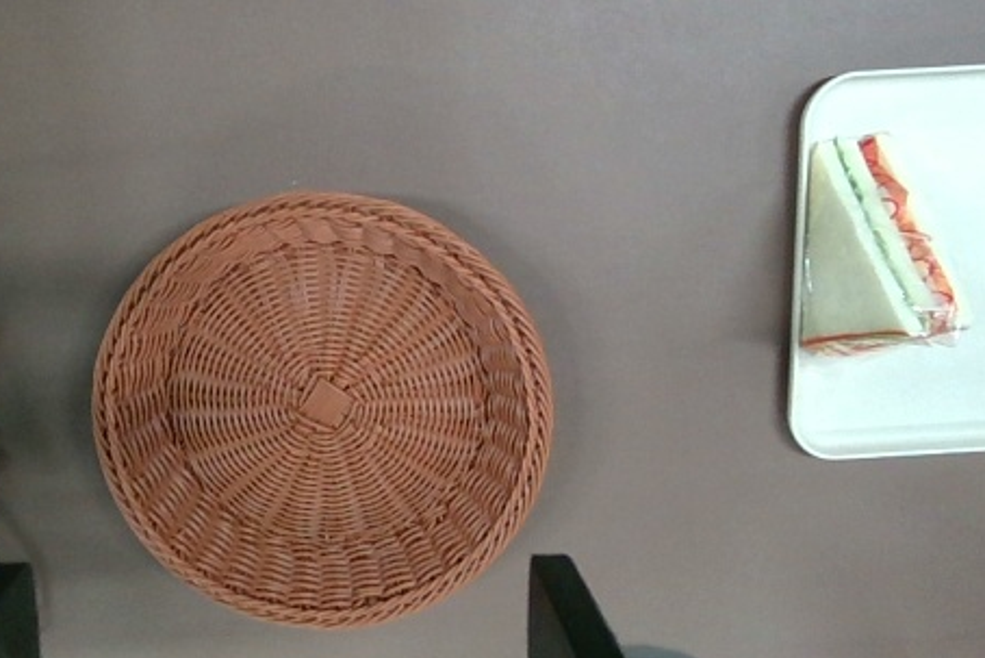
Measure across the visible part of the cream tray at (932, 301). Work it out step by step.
Real size ≈ 26.8 cm
Edges: (932, 68), (932, 454)
Size in the image = 454 - 68 = 386 px
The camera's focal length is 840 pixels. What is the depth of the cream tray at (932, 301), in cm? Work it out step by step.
Depth = focal length * real size / size in the image = 840 * 26.8 / 386 = 58.3 cm
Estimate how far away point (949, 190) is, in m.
0.558
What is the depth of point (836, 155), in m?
0.549
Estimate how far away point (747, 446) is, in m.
0.598
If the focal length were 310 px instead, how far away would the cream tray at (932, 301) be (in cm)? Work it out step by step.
Depth = focal length * real size / size in the image = 310 * 26.8 / 386 = 21.5 cm
